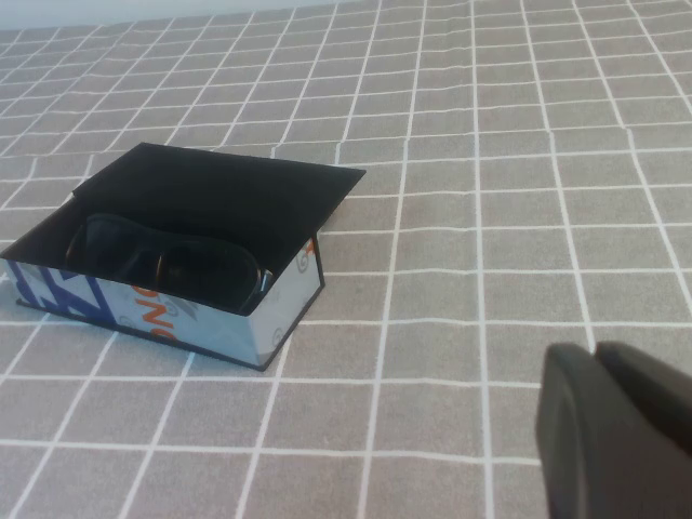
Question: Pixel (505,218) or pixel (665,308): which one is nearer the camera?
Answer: Pixel (665,308), by the look of it.

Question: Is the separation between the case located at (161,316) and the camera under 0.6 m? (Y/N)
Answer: Y.

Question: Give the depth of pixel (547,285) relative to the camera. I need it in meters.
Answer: Its depth is about 0.36 m.

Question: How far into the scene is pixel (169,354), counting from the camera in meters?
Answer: Maybe 0.36 m.

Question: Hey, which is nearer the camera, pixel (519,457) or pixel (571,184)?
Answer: That's pixel (519,457).

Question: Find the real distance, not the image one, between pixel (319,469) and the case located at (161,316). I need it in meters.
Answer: They're about 0.12 m apart.

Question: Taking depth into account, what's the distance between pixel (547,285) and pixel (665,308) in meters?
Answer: Close to 0.06 m.

